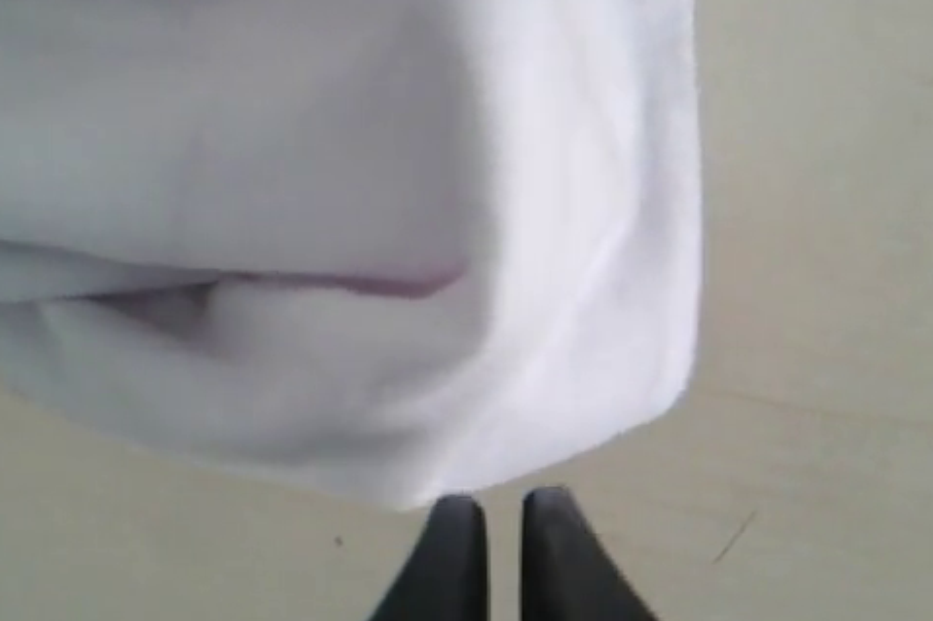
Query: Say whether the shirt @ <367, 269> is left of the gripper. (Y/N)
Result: Y.
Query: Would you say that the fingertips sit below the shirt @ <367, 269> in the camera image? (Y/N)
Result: Y.
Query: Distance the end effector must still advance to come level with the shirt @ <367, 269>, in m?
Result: 0.075 metres.
